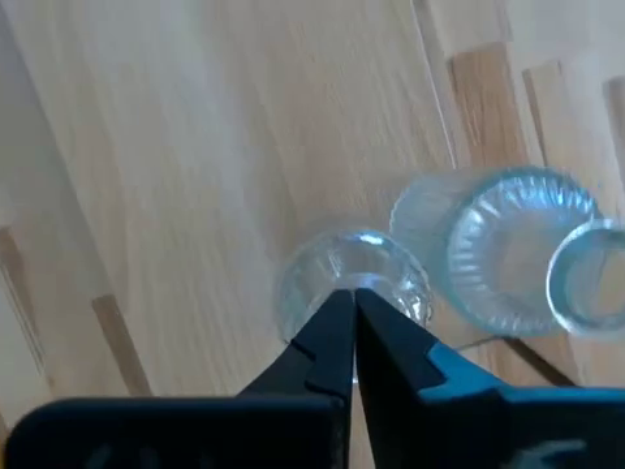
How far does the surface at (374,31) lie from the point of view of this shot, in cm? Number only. 21.5
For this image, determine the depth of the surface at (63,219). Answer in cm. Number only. 26.8
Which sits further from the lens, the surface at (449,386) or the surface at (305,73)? surface at (305,73)
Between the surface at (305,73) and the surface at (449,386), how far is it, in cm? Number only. 18.9
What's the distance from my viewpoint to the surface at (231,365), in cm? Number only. 23.7
